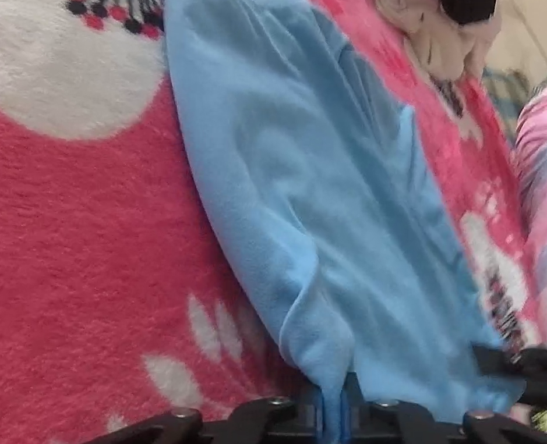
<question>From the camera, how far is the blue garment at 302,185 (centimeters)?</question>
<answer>Maybe 21.1 cm.</answer>
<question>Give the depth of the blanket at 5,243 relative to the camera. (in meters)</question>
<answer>It's 0.110 m away.</answer>
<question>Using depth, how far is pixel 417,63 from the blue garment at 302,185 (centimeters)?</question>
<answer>Approximately 49.1 cm.</answer>
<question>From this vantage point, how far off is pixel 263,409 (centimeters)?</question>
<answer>It's about 9.5 cm away.</answer>
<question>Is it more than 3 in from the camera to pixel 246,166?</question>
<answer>yes</answer>
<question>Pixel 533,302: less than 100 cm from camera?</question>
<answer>yes</answer>
